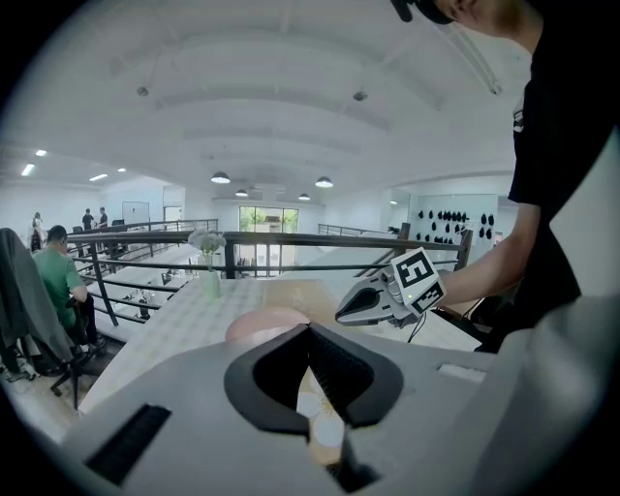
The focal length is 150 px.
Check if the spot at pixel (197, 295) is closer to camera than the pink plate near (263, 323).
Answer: no
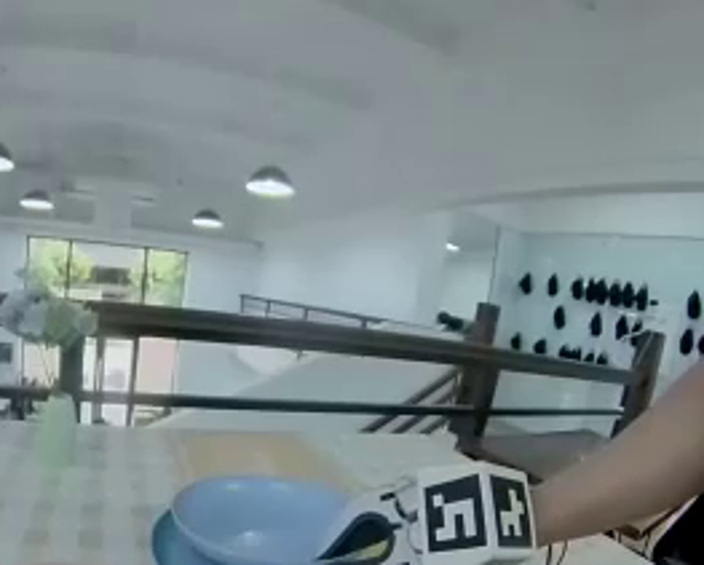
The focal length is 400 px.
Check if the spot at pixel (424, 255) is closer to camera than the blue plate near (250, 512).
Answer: no
